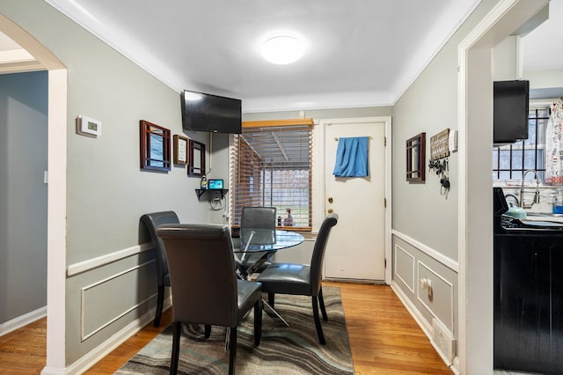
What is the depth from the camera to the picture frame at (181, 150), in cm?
277.3
